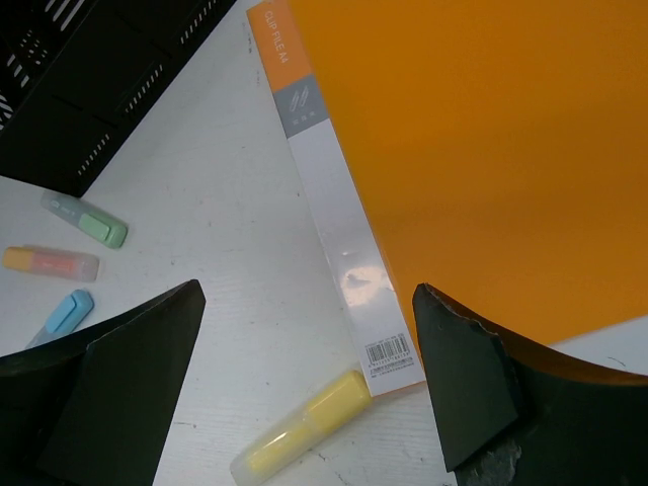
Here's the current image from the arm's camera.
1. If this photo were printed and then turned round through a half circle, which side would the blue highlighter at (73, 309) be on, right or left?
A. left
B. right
B
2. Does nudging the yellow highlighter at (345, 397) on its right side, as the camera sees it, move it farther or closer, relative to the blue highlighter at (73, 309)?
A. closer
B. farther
A
